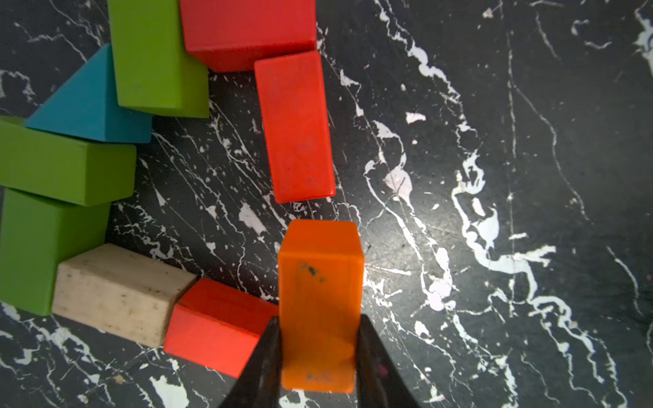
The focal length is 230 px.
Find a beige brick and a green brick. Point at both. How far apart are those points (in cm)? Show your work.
Beige brick: at (119, 291), depth ≈ 11.9 cm
Green brick: at (80, 172), depth ≈ 10.6 cm
Gap in the image plane ≈ 5.7 cm
Depth gap = 11.9 − 10.6 = 1.3 cm
Straight-line distance = √(gap in the image plane² + depth gap²) = √(5.7² + 1.3²) = 5.8 cm
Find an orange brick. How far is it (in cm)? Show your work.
Position in the image: (320, 254)
Opposite edges: (280, 303), (360, 308)
Size in pixels = √((360 − 280)² + (308 − 303)²) = 80 px
Real size ≈ 2.8 cm
Distance = focal length × real size / size in pixels = 230 × 2.8 / 80 = 8.1 cm
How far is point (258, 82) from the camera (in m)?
0.098
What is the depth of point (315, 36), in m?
0.095
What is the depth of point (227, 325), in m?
0.122
